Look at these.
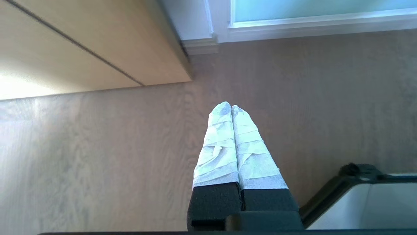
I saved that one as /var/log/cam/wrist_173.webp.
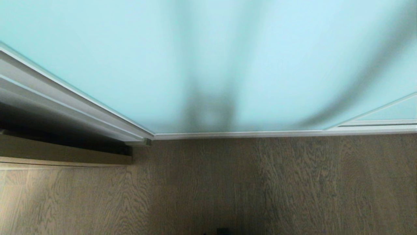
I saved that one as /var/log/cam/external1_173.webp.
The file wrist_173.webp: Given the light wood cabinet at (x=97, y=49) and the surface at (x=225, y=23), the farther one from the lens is the surface at (x=225, y=23).
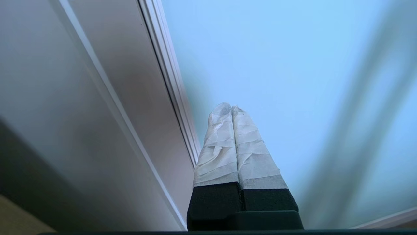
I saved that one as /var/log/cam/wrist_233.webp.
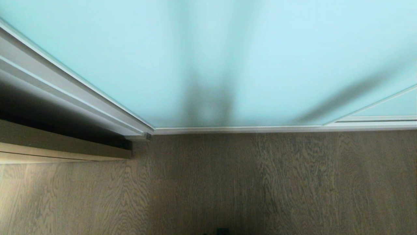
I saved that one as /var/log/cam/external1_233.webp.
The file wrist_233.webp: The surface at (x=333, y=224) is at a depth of 638 millimeters.
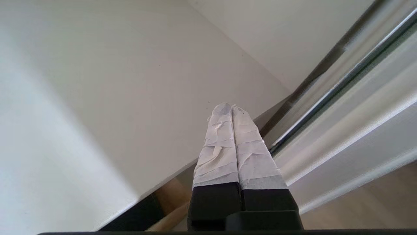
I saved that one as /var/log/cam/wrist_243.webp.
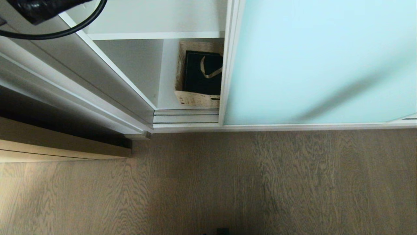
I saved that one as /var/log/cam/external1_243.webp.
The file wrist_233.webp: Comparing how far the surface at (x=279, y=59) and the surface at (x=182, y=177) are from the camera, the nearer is the surface at (x=279, y=59).
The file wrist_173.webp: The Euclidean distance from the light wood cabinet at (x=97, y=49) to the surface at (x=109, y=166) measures 408 millimeters.
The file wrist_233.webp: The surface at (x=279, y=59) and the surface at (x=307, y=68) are 42 millimeters apart.
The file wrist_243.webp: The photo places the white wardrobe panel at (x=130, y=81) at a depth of 396 millimeters.
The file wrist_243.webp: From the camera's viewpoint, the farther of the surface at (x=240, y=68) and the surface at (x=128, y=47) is the surface at (x=240, y=68).
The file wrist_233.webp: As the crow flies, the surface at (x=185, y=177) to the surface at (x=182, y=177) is 4 millimeters.
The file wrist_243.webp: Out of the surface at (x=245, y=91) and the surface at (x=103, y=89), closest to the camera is the surface at (x=103, y=89).
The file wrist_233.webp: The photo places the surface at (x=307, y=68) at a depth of 271 millimeters.
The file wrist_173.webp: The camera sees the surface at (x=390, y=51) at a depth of 649 millimeters.
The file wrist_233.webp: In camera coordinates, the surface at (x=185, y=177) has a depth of 342 millimeters.
